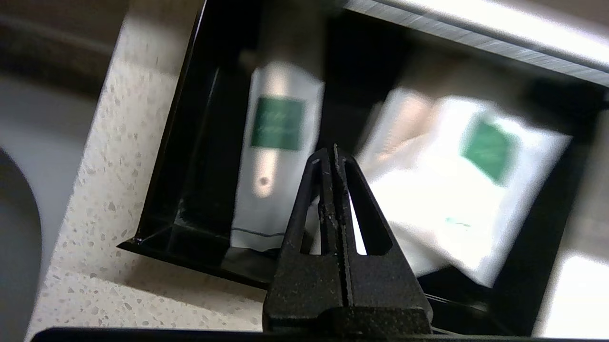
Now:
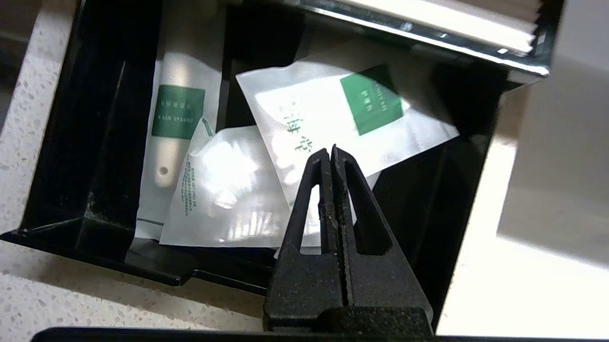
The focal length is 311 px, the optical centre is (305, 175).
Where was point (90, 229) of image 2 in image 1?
[180, 235]
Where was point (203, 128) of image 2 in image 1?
[303, 141]
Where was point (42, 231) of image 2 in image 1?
[148, 239]
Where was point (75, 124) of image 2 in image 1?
[181, 133]
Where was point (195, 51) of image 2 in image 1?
[296, 61]
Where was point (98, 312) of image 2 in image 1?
[182, 316]
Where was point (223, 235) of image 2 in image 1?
hidden
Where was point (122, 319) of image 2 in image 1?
[206, 323]
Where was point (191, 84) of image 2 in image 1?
[291, 94]
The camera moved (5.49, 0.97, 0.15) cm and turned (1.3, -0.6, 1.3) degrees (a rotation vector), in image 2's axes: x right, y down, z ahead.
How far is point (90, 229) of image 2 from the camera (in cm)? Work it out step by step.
Match in image 1: (180, 235)
Lens distortion: small
With the camera's turn undone = (180, 235) rotated by (-1.3, 0.6, -1.3) degrees = (185, 245)
Shift in x = 185 − 90 = 95 px
Pixels from centre = 185 − 305 = -120 px
Depth = (focal length × move right − pixels from centre × move ahead) / shift = (311 × 5.49 − (-120) × 0.15) / 95 = (1707.39 − (-18)) / 95 = 1725.39 / 95 = 18.2 cm
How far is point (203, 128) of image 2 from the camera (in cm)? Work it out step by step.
Match in image 1: (303, 141)
Lens distortion: small
With the camera's turn undone = (303, 141) rotated by (-1.3, 0.6, -1.3) degrees = (306, 148)
Shift in x = 306 − 203 = 103 px
Pixels from centre = 306 − 305 = 1 px
Depth = (focal length × move right − pixels from centre × move ahead) / shift = (311 × 5.49 − 1 × 0.15) / 103 = (1707.39 − 0.15) / 103 = 1707.24 / 103 = 16.6 cm
